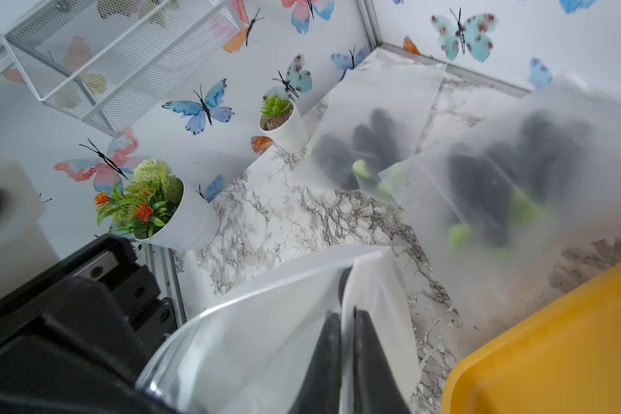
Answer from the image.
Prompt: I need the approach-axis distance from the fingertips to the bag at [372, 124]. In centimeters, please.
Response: About 43.0 centimeters along the axis.

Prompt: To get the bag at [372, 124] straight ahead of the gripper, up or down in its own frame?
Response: Move the gripper down.

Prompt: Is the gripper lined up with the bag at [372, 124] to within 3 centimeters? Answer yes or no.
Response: No.

